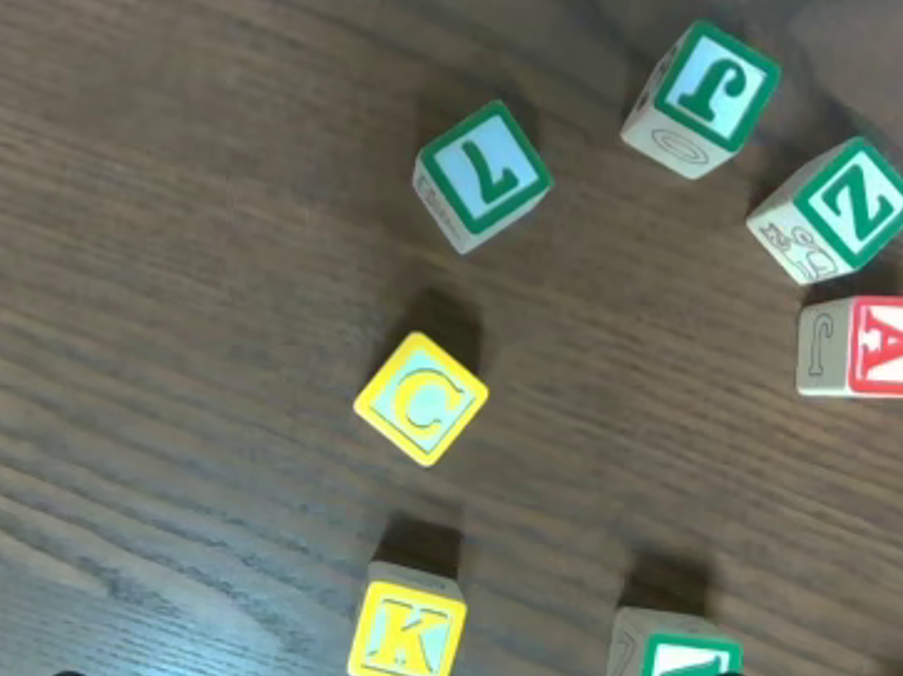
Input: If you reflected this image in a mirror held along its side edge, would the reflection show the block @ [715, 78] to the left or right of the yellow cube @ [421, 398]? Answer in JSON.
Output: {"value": "left"}
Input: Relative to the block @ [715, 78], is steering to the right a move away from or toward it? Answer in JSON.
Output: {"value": "toward"}
